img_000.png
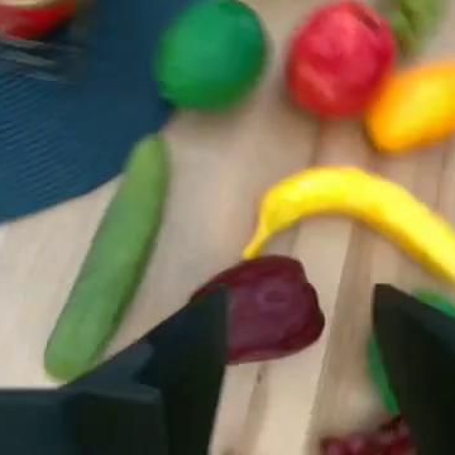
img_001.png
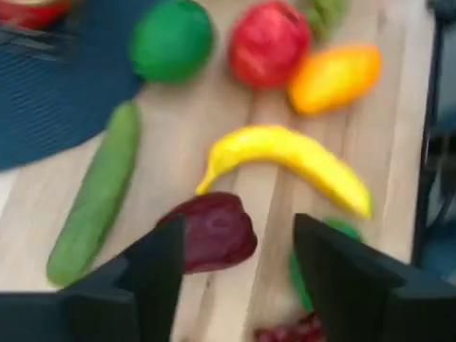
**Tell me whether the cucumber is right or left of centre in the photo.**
left

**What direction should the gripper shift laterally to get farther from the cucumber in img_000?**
right

